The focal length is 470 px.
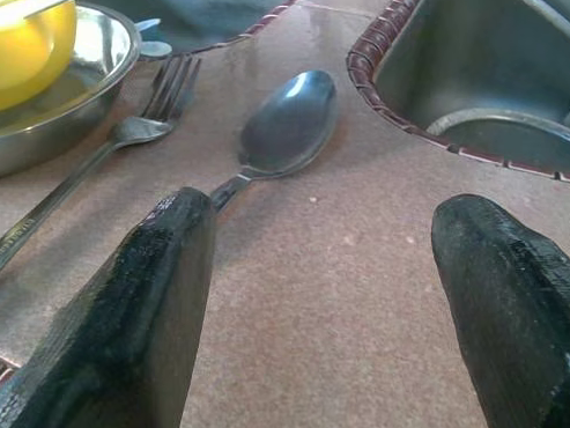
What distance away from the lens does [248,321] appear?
0.452ft

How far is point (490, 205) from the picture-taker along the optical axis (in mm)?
90

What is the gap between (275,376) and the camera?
0.126m

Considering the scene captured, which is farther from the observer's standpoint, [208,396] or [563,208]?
[563,208]

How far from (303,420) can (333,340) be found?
0.93 inches

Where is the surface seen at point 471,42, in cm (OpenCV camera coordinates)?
(18.6, -17.1, 45.3)

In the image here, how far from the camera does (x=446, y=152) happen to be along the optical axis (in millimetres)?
197

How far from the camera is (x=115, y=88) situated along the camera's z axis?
18.5 cm

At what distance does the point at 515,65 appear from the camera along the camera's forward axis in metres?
0.457

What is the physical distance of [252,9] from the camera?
53.9 cm

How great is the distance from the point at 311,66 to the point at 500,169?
0.117 meters

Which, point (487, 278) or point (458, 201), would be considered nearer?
point (487, 278)

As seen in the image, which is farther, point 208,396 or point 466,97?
point 466,97

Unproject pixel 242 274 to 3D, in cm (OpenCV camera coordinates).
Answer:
(-1.4, 1.9, 15.0)

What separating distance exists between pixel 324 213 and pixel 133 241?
0.334 ft

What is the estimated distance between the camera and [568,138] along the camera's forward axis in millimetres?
385

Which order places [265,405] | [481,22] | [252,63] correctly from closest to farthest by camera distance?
[265,405], [252,63], [481,22]

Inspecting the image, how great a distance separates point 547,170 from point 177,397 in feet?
0.570

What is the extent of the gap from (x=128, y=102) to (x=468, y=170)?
0.527ft

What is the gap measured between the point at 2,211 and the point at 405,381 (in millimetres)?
149

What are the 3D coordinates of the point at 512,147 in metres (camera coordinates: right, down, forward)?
(0.199, -0.058, 0.402)

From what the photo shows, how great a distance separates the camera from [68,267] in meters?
0.152

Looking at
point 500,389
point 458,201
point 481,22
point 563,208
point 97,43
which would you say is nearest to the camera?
point 500,389
